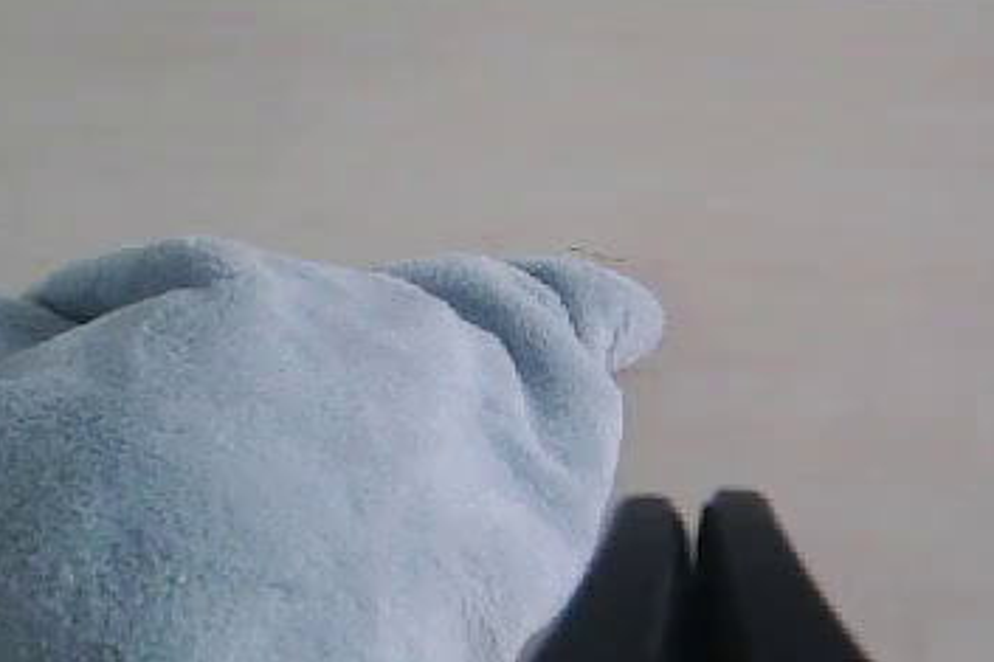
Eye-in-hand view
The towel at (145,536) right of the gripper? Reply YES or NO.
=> NO.
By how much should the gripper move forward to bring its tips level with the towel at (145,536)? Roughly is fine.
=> 5 inches.
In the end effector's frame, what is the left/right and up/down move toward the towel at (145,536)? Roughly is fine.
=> Left 4 inches / down 3 inches.
